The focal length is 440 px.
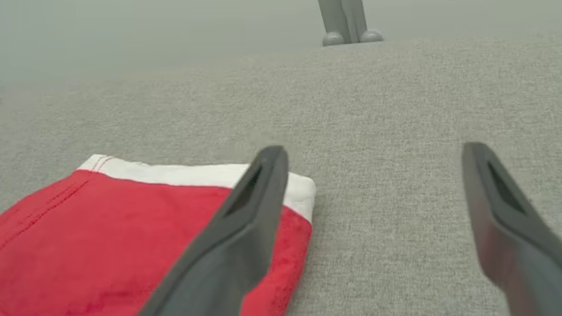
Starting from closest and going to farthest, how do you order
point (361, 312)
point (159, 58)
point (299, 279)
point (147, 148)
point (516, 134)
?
point (361, 312) → point (299, 279) → point (516, 134) → point (147, 148) → point (159, 58)

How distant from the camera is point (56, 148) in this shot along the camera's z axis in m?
0.411

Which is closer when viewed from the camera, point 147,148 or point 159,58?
point 147,148

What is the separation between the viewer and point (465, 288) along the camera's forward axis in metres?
0.204

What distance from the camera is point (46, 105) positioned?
1.627ft

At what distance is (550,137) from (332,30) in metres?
0.559

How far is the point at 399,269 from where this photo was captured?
222mm

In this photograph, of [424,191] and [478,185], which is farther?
[424,191]

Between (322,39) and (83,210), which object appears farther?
(322,39)

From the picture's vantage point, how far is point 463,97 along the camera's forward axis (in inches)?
12.19

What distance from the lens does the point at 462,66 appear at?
0.345m

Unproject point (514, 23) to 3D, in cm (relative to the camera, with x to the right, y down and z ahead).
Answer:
(38.2, -22.0, 65.1)

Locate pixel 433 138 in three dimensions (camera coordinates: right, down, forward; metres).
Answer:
(0.103, -0.013, 0.284)

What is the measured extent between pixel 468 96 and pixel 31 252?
0.286m

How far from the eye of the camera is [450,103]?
1.011 feet

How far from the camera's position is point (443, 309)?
0.201 meters

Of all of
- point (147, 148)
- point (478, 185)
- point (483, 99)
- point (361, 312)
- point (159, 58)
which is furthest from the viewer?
point (159, 58)

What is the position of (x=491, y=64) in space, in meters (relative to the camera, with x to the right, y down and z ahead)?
(0.176, -0.078, 0.339)

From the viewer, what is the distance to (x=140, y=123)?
406 mm

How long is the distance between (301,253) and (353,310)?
3.8 centimetres

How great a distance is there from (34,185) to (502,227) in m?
0.377

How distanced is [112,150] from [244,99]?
11.3 cm
